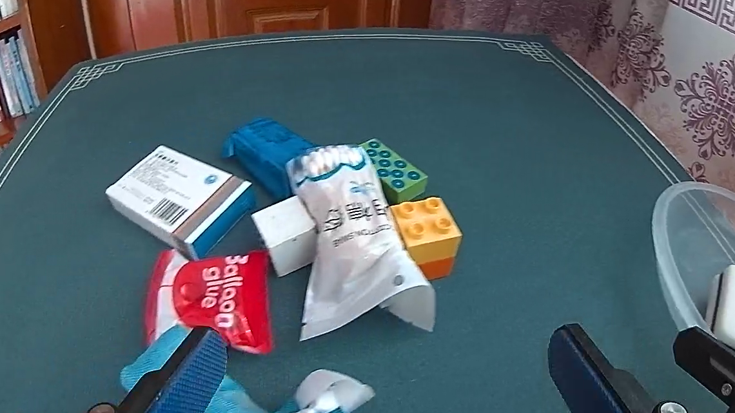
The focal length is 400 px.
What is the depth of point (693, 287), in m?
0.242
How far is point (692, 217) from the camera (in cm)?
28.6
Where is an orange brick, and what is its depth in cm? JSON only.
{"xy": [429, 231], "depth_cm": 21.6}
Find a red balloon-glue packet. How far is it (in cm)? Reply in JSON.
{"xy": [213, 296], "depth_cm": 19.0}
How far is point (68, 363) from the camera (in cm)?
16.5
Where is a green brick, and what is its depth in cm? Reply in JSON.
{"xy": [394, 170], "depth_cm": 28.7}
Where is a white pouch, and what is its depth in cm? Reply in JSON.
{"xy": [355, 250], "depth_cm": 19.5}
